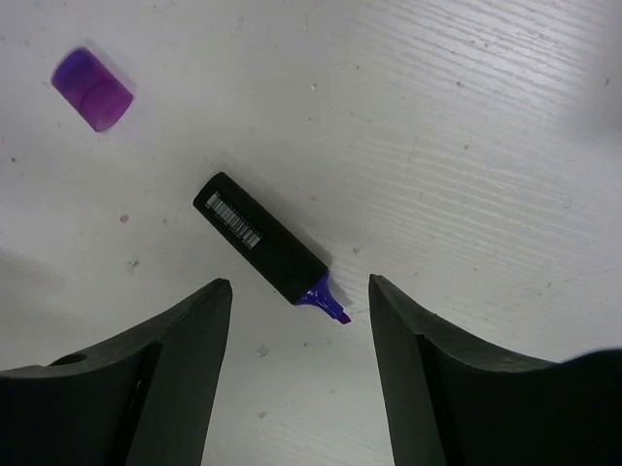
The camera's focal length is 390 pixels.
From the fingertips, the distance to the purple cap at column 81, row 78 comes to 14.3 cm.
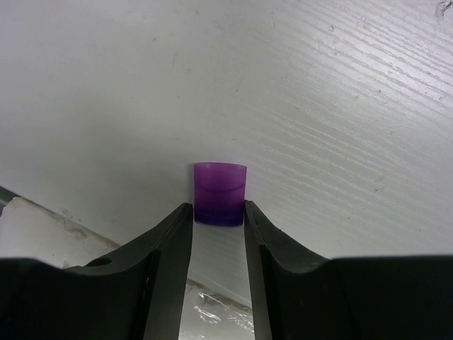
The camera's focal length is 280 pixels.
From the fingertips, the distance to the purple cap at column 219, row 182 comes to 1.8 cm.
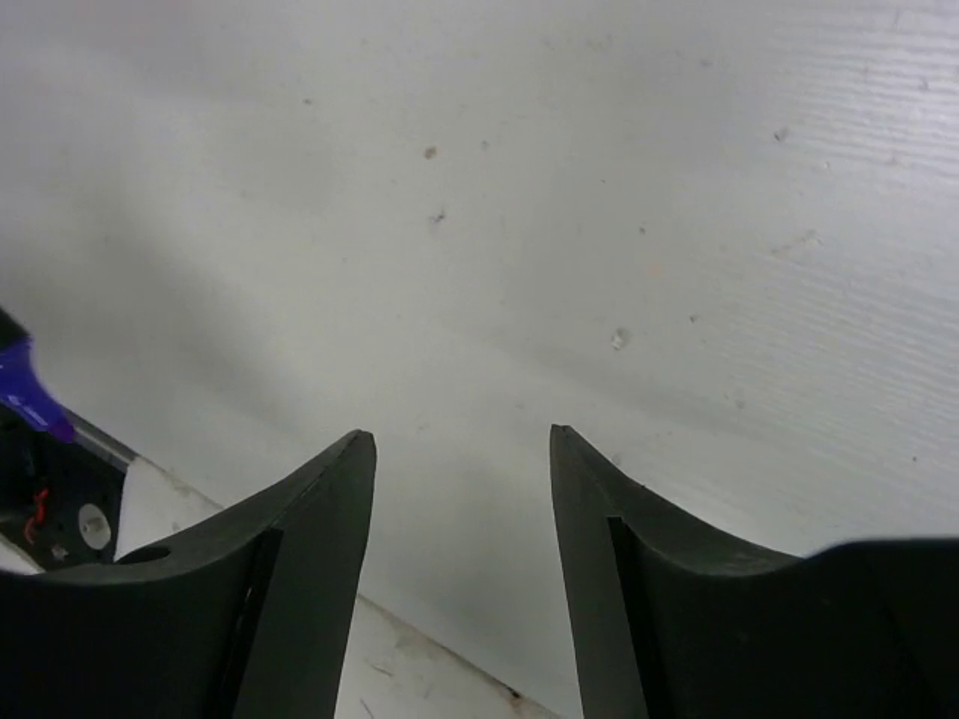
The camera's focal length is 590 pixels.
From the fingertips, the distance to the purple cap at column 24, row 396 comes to 11.1 cm.
